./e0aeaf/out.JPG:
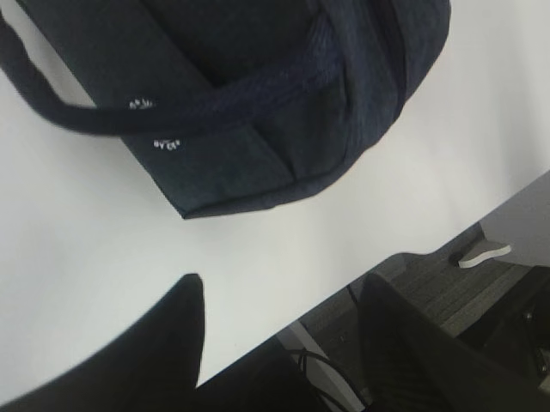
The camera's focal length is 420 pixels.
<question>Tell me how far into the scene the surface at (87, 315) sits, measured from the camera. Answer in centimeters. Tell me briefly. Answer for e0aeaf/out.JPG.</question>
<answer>Approximately 26.3 centimetres.</answer>
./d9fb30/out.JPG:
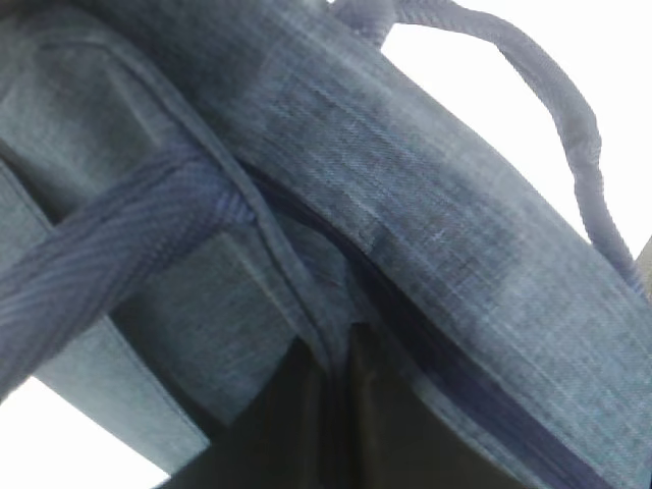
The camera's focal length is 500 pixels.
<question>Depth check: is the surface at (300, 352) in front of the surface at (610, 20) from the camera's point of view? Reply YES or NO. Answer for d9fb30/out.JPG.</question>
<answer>YES.</answer>
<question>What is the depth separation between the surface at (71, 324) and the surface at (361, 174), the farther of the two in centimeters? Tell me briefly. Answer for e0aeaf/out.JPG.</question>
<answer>The gap is 11.3 centimetres.</answer>
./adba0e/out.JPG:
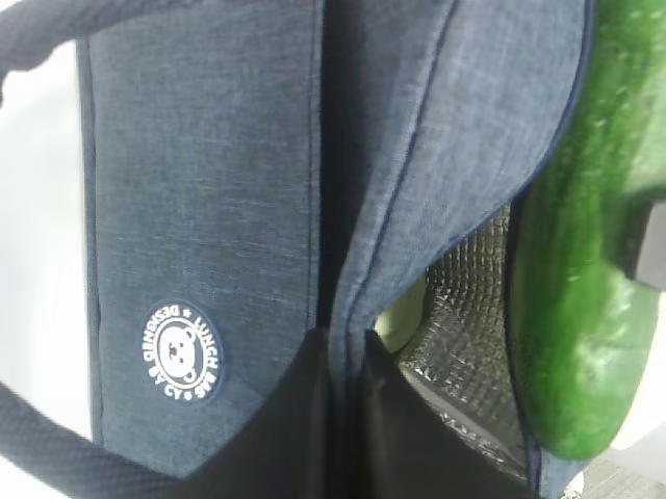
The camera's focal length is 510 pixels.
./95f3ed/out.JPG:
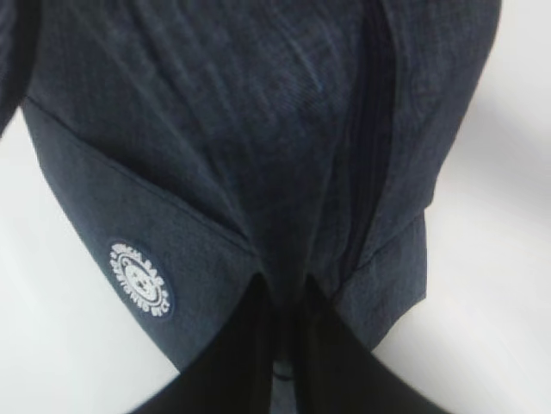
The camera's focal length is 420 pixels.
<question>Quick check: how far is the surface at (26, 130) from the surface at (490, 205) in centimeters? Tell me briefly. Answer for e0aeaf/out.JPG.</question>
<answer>About 44.3 centimetres, straight-line.</answer>
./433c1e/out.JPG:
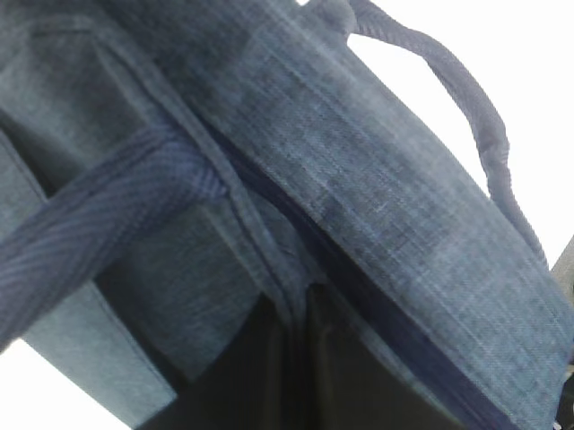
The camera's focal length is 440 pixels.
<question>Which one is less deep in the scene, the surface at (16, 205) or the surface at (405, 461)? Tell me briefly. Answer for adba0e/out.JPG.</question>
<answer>The surface at (405, 461) is the nearer one.</answer>
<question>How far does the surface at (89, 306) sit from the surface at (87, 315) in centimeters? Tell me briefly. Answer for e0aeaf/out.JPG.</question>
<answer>approx 0.5 centimetres</answer>
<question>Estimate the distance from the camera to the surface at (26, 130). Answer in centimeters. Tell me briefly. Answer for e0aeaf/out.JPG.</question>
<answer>Maybe 24.4 centimetres.</answer>
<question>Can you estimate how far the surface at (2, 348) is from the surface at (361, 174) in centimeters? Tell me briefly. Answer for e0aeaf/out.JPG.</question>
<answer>roughly 28.5 centimetres</answer>
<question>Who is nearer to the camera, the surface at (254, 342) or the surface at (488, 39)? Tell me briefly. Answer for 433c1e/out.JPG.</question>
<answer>That's the surface at (254, 342).</answer>
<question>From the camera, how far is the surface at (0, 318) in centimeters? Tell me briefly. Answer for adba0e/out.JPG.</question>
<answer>It's about 22.6 centimetres away.</answer>
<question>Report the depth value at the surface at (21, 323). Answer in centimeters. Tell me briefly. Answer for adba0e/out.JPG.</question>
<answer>Depth: 23.1 centimetres.</answer>
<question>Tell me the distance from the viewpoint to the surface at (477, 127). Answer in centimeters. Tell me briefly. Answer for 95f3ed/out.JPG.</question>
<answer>I'd say 23.7 centimetres.</answer>
